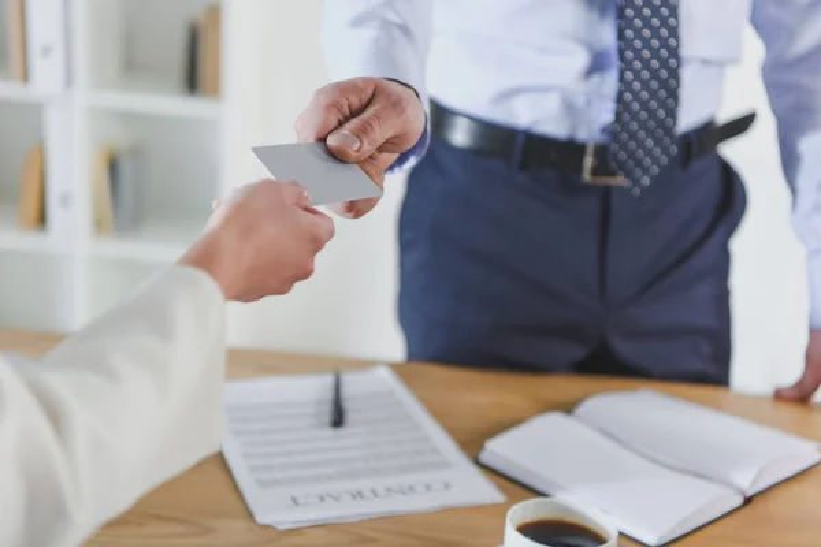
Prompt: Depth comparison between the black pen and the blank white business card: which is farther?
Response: The black pen, by depth.

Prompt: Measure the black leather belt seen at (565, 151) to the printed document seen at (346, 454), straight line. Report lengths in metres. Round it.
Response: About 0.4 m.

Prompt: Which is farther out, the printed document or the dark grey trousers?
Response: The dark grey trousers are the more distant one.

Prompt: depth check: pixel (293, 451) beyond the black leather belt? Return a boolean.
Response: False

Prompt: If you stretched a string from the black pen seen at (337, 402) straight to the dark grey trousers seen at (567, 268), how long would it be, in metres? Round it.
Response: Around 0.3 m, point to point.

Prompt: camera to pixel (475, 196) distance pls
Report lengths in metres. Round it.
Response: Estimated at 1.5 m.

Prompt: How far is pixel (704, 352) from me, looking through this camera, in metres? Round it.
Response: It's about 1.5 m away.

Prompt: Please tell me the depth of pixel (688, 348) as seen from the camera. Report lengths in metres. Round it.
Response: Looks like 1.5 m.

